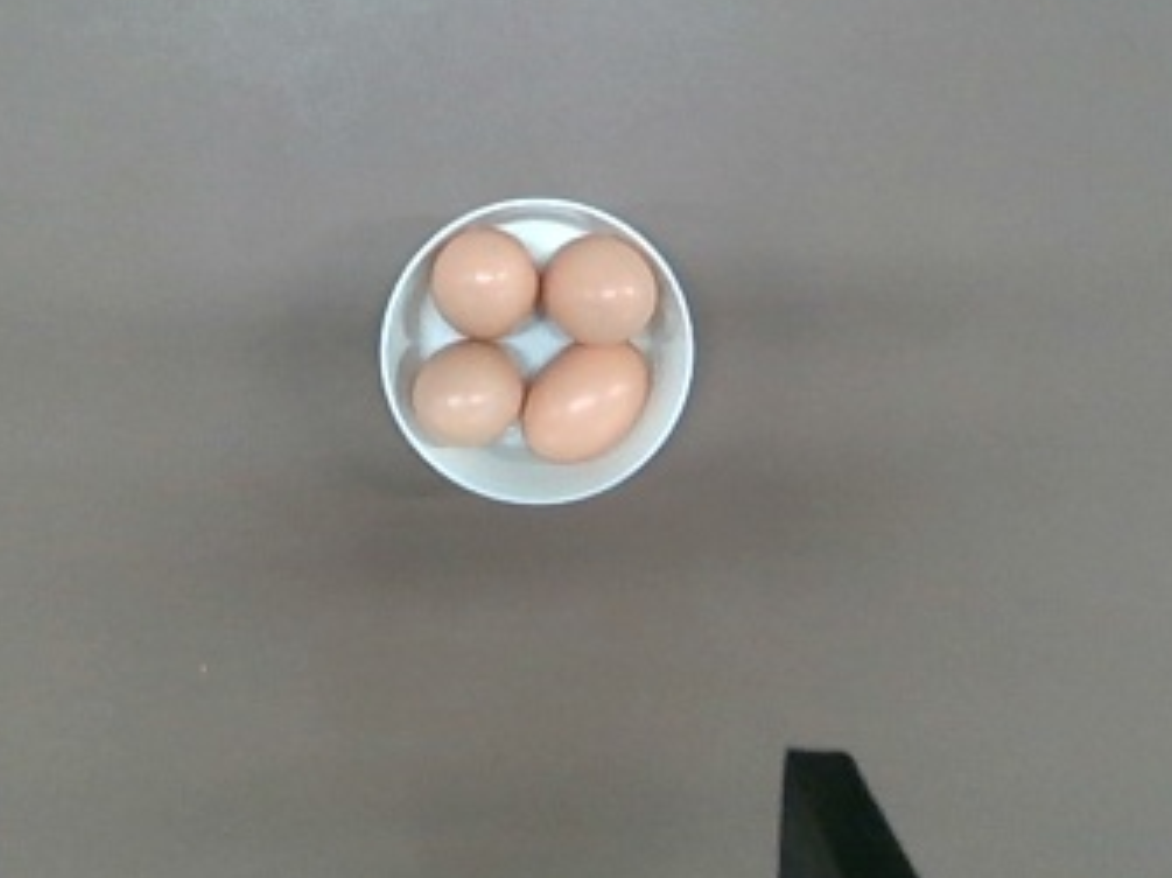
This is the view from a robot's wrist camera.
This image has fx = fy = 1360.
Input: How far should the jaws open to grab the brown egg at column 582, row 404 (centimeters)? No need to be exact. Leave out the unit.
Output: 5
Input: Let's figure out how wide the bowl is. Give it in centimeters. No need to be exact. Leave out the unit.
Output: 12
Input: How far into the scene is the brown egg at column 582, row 404, counting from the camera (centimeters)? No need to be exact. Leave out the unit.
Output: 51
